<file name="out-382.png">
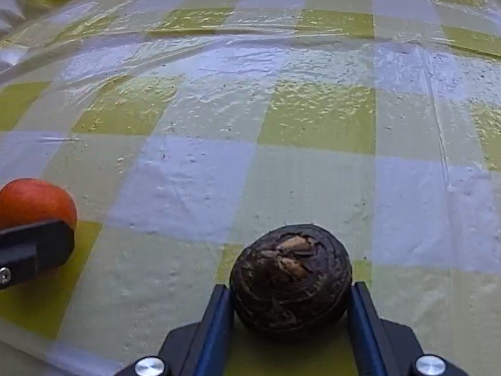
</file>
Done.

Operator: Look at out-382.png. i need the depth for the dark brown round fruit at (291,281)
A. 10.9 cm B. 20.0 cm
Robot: A
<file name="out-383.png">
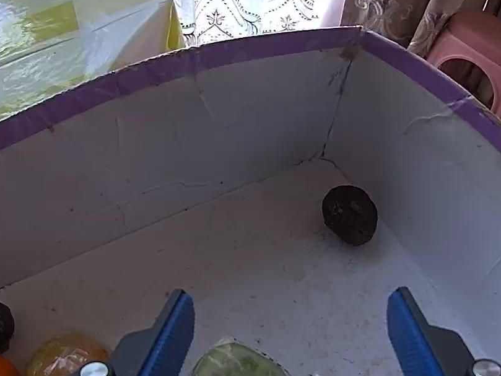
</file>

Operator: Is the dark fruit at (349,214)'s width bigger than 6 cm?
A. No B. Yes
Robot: A
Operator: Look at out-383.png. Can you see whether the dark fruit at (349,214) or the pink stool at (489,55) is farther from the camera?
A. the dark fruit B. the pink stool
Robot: B
